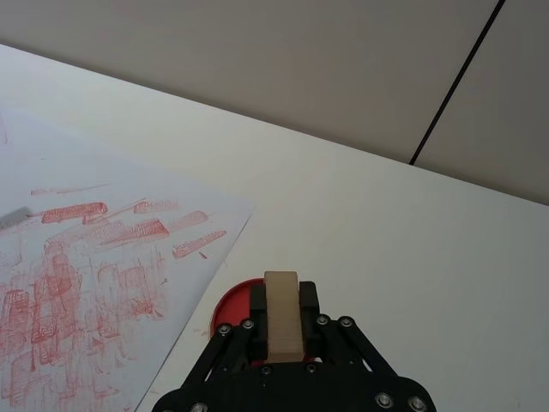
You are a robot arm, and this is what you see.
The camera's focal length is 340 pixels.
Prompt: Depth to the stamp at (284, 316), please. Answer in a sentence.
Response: From the lens, the stamp at (284, 316) is about 0.15 meters away.

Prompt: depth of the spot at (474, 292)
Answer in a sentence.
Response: The distance from the camera to the spot at (474, 292) comes out to 0.25 meters.

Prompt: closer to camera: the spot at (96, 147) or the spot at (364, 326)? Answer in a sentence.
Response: Between the spot at (96, 147) and the spot at (364, 326), the one that comes first in depth is the spot at (364, 326).

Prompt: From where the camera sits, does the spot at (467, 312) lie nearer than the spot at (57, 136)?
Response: yes

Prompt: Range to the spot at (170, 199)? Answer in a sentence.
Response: In camera coordinates, the spot at (170, 199) has a depth of 0.27 meters.

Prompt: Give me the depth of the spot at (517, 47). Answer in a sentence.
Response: The picture puts the spot at (517, 47) at a depth of 0.25 meters.

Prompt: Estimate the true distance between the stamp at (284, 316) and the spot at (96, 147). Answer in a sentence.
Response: The distance from the stamp at (284, 316) to the spot at (96, 147) is 0.24 meters.

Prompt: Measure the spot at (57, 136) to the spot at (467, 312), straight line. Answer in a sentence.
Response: The direct distance between the spot at (57, 136) and the spot at (467, 312) works out to 0.37 meters.

